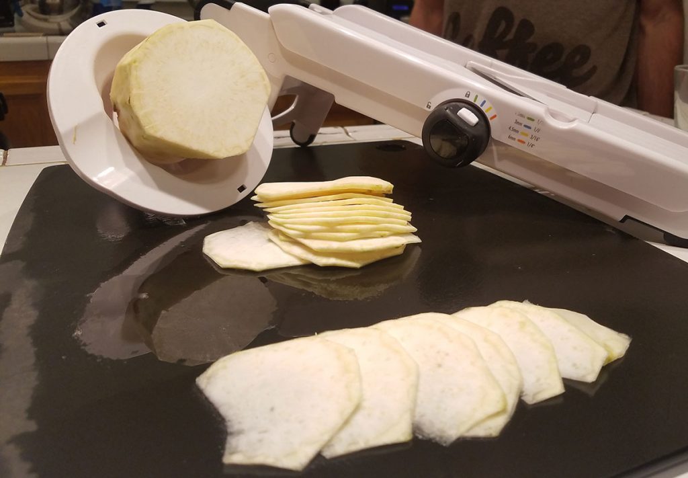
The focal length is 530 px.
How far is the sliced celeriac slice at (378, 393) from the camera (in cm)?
18.7
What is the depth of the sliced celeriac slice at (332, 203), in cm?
28.7
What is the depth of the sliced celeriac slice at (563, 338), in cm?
22.0
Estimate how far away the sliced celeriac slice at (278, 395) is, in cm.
18.6
